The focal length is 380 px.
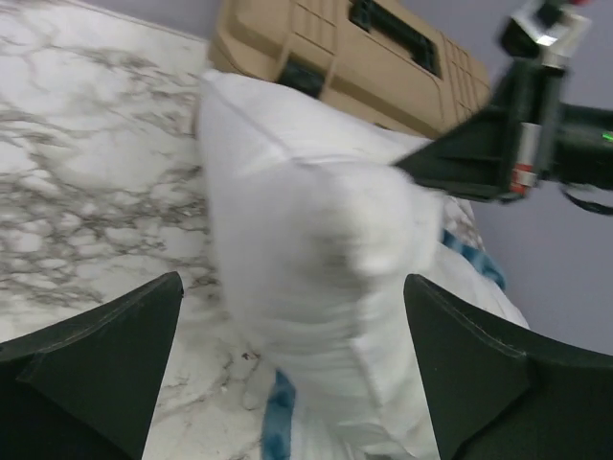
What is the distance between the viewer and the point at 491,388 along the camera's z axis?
8.0cm

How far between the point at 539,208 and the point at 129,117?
2.497 feet

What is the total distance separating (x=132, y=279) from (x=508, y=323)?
1.366ft

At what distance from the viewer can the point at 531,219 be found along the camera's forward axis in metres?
0.771

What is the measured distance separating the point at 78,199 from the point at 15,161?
7.2 cm

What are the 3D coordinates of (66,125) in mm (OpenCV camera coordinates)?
(-292, -132, 446)

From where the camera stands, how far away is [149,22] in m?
0.563

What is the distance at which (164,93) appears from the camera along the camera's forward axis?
0.533 meters

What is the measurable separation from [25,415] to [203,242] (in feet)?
1.403

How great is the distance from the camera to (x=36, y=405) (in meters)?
0.070

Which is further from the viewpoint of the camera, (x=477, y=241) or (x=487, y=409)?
(x=477, y=241)

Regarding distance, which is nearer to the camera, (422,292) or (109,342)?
(109,342)

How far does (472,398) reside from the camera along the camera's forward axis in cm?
8.9

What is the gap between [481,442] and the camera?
85 millimetres

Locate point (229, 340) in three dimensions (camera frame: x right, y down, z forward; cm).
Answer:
(-9.8, 13.0, 45.9)

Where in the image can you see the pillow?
(306, 249)

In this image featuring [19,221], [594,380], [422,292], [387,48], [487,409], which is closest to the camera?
[594,380]

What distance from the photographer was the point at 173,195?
1.598 feet
